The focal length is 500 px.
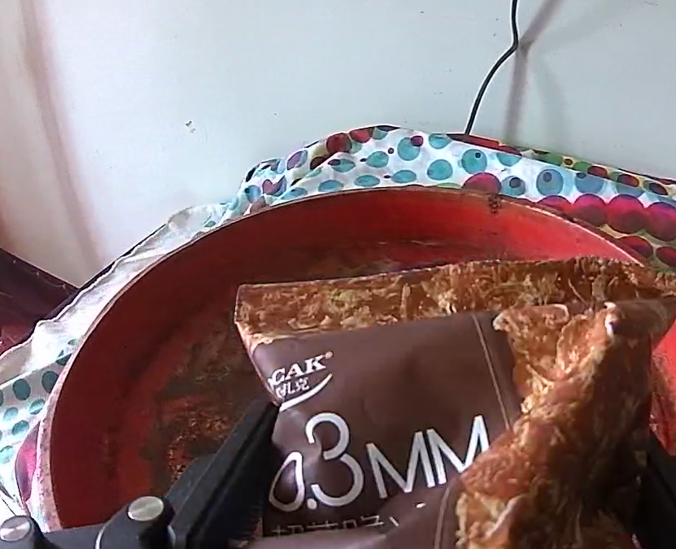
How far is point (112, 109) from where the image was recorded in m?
0.826

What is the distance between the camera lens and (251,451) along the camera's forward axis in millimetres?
93

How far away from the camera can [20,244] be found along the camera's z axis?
59.09 inches

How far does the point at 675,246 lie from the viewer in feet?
1.033

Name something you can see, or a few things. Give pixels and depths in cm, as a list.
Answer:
- round red tray (126, 359): 27.4 cm
- brown snack bag (434, 440): 8.8 cm

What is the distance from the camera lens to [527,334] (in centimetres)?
9.3

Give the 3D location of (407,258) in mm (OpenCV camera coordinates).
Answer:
(48, -11, 343)

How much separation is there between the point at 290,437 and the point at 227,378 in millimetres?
183

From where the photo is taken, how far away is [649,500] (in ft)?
0.230

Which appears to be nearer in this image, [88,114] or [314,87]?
[314,87]

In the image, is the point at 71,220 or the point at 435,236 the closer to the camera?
the point at 435,236

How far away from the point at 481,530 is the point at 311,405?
0.151 feet

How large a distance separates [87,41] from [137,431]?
2.678ft

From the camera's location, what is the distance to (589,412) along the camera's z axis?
6.9cm

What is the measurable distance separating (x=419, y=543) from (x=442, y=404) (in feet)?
0.102

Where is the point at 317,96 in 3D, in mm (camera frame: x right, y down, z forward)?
(-31, -216, 586)

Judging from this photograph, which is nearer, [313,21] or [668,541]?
[668,541]

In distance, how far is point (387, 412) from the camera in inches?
3.65
